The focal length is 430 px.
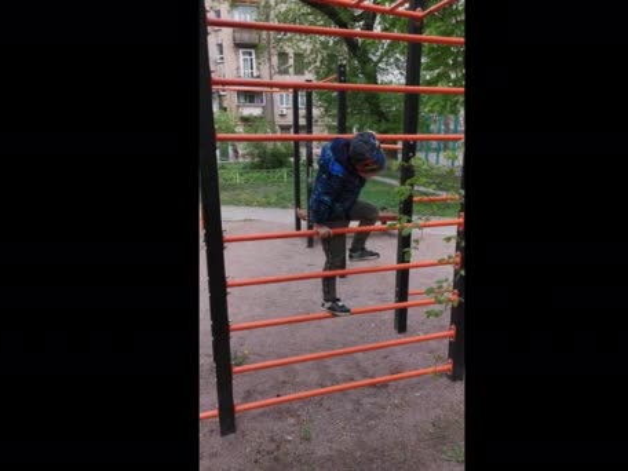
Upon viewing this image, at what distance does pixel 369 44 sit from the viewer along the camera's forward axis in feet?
32.7

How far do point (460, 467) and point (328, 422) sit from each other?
2.36 feet

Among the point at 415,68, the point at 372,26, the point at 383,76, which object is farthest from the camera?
the point at 383,76

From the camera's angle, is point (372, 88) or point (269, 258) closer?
point (372, 88)

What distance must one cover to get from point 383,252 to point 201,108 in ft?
15.0

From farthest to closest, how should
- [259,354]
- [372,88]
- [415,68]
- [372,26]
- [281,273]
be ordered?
[372,26]
[281,273]
[259,354]
[415,68]
[372,88]

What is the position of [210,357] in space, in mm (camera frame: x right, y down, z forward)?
(-754, 885, 3157)

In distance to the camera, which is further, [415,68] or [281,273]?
[281,273]

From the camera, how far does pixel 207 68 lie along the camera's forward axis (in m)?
1.67

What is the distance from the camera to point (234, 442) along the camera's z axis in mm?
2238

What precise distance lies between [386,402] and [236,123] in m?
14.0

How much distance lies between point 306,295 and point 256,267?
1.13 meters

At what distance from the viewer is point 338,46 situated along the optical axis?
14213 millimetres

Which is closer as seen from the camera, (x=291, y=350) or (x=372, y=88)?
(x=372, y=88)

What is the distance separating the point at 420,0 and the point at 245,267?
141 inches

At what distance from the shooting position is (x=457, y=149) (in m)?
2.24

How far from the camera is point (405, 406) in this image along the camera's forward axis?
2499 millimetres

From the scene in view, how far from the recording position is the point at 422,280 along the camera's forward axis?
4.60 metres

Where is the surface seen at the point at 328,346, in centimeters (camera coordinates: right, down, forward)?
(11, 86, 331)

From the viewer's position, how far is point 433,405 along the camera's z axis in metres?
2.50

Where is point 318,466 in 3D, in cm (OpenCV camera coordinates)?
(2, 109, 204)

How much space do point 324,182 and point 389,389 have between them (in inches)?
54.0

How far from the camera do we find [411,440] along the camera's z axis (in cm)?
220
